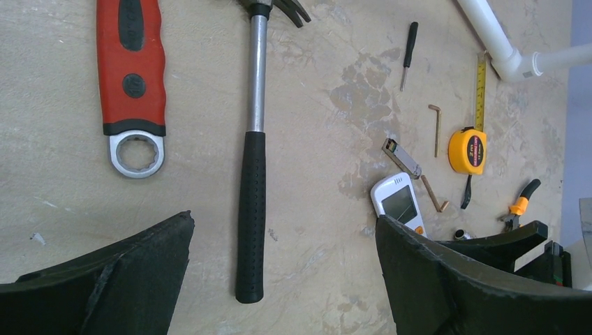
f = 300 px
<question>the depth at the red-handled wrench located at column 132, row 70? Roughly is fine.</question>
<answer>About 17 cm.</answer>
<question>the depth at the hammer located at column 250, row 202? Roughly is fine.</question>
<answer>About 22 cm.</answer>
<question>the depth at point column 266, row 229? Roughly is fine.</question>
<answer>About 24 cm.</answer>
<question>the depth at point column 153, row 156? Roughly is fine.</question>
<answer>About 19 cm.</answer>
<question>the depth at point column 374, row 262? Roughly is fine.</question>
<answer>About 31 cm.</answer>
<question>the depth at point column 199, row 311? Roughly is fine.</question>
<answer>About 21 cm.</answer>
